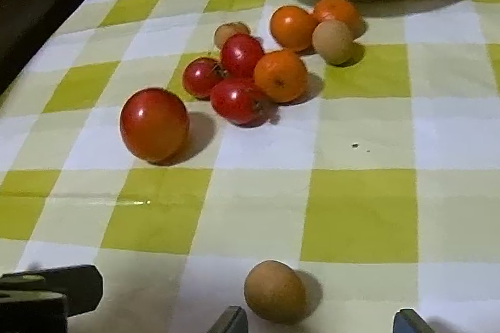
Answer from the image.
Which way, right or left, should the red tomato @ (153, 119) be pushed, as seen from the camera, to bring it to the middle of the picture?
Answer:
right
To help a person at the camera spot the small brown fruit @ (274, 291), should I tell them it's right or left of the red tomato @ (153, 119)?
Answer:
right
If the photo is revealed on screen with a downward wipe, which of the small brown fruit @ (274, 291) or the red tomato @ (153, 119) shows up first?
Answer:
the red tomato
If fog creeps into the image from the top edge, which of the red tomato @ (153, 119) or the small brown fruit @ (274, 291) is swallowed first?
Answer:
the red tomato
